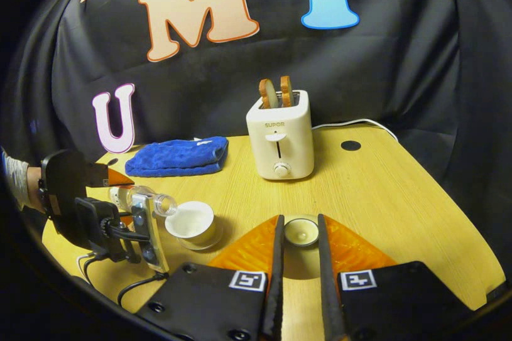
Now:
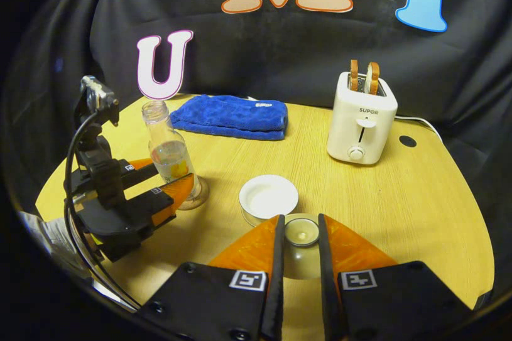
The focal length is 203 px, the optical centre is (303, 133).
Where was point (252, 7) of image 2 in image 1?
[172, 52]
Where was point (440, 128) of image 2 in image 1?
[390, 123]
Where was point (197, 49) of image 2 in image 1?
[141, 101]
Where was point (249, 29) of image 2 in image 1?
[176, 73]
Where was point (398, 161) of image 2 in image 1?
[338, 168]
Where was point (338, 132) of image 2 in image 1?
[258, 152]
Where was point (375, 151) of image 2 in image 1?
[302, 163]
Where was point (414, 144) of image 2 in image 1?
[359, 146]
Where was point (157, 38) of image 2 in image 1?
[107, 95]
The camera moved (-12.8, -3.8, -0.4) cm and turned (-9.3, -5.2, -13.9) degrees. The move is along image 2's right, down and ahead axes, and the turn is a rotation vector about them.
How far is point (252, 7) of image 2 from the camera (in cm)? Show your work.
Match in image 1: (172, 52)
Lens distortion: too large to triangulate
Depth by eye ≈ 48.0 cm
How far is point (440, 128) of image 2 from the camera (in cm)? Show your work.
Match in image 1: (390, 123)
Lens distortion: too large to triangulate
Depth by eye ≈ 59.0 cm
